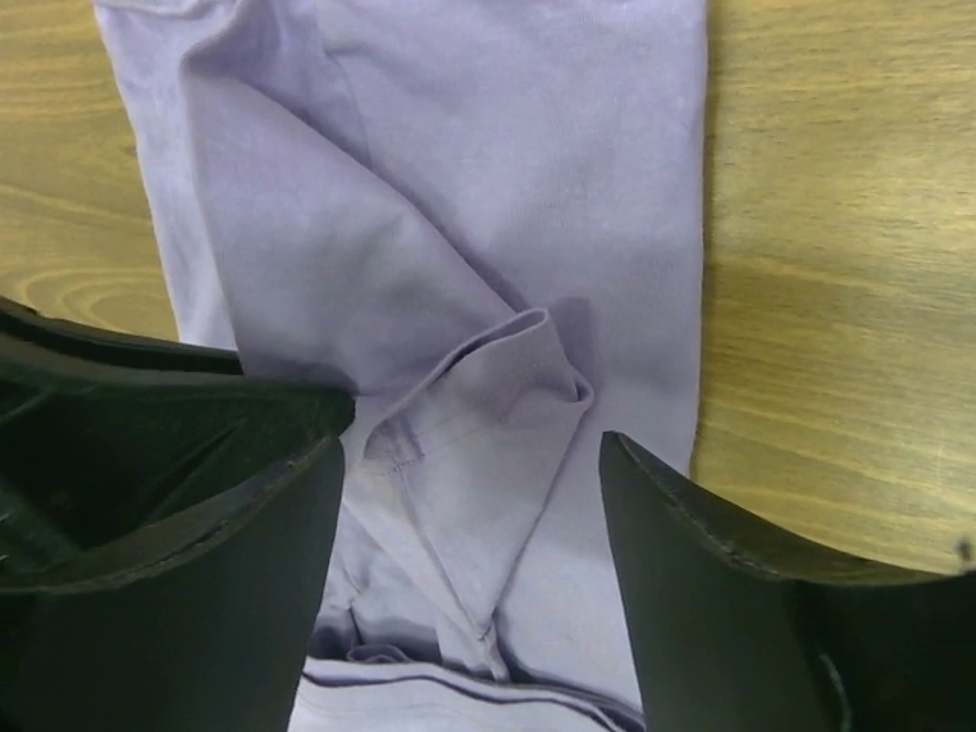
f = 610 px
How far must the fingertips go to be at the tucked-in sleeve seen at column 488, row 404?
About 2.7 centimetres.

